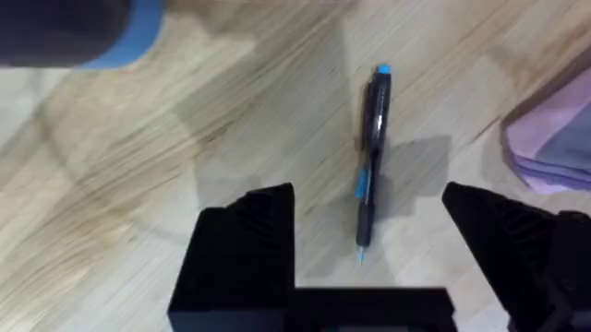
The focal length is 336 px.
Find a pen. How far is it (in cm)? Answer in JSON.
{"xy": [371, 157], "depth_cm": 24.0}
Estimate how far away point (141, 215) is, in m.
0.235
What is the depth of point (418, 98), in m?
0.241
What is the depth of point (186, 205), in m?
0.238
